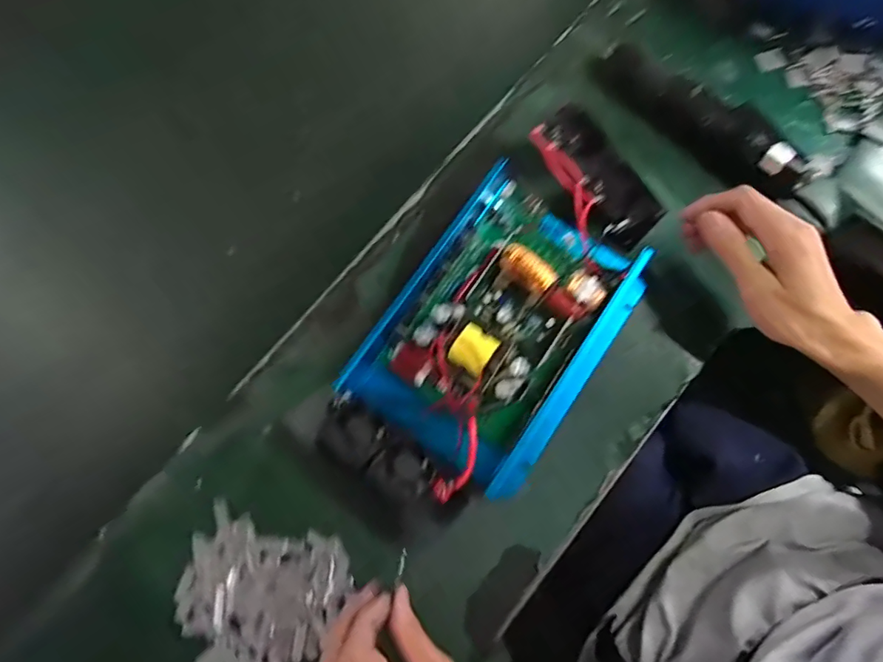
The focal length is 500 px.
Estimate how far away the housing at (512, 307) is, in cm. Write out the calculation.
Edges: (568, 222), (421, 449)
Physical size ~ 21.4 cm
Apparent size = sqrt((568 - 421)**2 + (449 - 222)**2) = 270 px
Depth = focal length * physical size / apparent size = 500 * 21.4 / 270 = 39.6 cm
